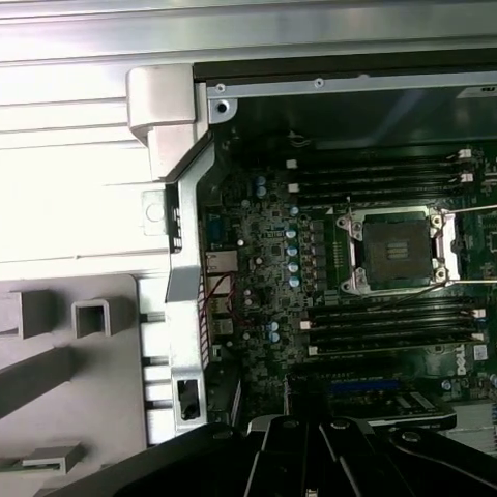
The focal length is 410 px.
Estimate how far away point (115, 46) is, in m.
0.370
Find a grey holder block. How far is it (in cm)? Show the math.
Location: (36, 304)
Edges: (21, 292), (21, 338)
Size in the image = 338 − 292 = 46 px
Real size ≈ 3.6 cm
Depth = focal length × real size / size in the image = 410 × 3.6 / 46 = 32.1 cm
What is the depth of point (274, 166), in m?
0.354
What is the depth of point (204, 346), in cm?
21.3
